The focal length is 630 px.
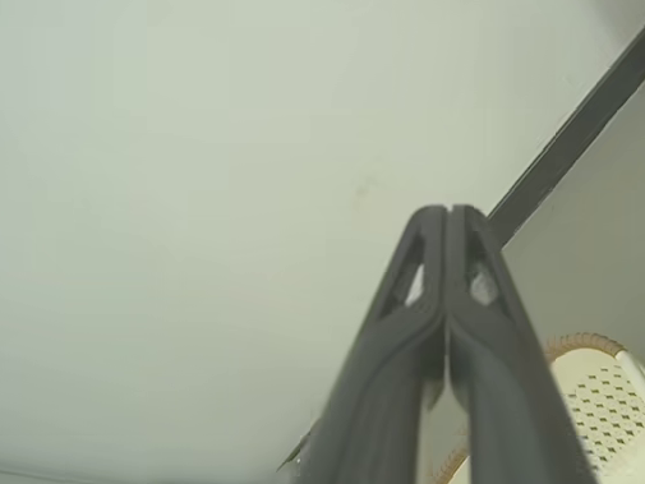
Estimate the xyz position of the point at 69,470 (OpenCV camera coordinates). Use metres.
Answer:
(-0.357, 0.330, 1.051)

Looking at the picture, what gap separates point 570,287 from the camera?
679 millimetres

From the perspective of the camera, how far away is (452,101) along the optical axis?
675 mm

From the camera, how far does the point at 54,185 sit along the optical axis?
727 mm

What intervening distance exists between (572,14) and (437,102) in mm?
170

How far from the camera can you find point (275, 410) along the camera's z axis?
100.3cm

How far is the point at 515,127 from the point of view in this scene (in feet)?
2.288

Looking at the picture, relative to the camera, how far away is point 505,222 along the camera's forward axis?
778 millimetres

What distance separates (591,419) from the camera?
0.522 meters

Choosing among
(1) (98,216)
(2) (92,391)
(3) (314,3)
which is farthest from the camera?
(2) (92,391)

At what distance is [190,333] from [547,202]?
19.11 inches

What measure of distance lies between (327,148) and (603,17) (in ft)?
1.076

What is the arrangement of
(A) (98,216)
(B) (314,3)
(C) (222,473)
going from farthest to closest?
(C) (222,473) → (A) (98,216) → (B) (314,3)

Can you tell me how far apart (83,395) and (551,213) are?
0.659m

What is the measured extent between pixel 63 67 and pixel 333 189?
0.285 m

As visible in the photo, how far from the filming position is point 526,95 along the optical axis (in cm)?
67.1

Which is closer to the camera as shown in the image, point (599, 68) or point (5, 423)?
point (599, 68)

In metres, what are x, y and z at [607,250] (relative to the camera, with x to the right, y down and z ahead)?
(0.306, 0.010, 0.646)

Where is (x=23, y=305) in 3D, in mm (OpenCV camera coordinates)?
(-334, 71, 835)

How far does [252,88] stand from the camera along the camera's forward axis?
2.163 feet

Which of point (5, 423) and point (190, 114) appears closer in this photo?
point (190, 114)

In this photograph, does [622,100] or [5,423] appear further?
[5,423]

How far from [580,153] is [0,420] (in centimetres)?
83.4
